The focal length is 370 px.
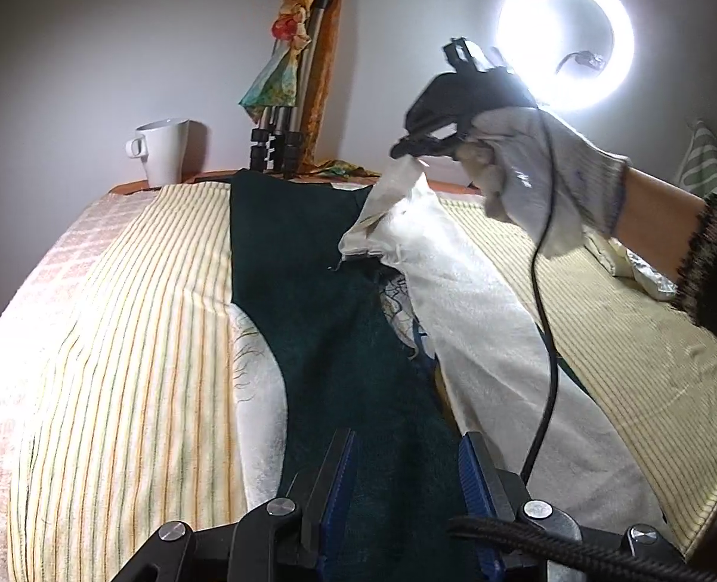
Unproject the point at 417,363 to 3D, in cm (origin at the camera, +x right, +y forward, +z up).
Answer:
(3.9, 23.9, -4.8)

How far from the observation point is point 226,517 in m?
0.141

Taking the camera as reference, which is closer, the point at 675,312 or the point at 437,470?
the point at 437,470

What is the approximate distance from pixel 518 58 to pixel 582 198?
1.336 feet

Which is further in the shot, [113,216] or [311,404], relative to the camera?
[113,216]

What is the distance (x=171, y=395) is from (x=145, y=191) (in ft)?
1.291

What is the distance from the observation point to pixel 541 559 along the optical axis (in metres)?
0.051

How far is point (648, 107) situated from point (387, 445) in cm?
92.4

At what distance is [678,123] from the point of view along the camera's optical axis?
60.0cm

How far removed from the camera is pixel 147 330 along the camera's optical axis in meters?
0.235

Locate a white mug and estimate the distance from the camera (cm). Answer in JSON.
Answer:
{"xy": [163, 150], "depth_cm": 44.5}

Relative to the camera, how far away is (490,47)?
491 millimetres

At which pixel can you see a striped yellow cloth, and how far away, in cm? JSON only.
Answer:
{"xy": [130, 347], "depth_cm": 22.0}

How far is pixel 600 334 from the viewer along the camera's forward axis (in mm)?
306

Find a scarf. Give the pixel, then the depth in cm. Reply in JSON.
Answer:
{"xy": [291, 84], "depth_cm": 44.6}

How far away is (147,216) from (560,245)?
43.1cm

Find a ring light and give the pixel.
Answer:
(566, 31)

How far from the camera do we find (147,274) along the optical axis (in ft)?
0.957

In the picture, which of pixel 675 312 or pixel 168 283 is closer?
pixel 168 283

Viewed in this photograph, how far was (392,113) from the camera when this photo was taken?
0.559m

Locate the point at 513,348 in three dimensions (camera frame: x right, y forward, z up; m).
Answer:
(0.118, 0.260, -0.042)
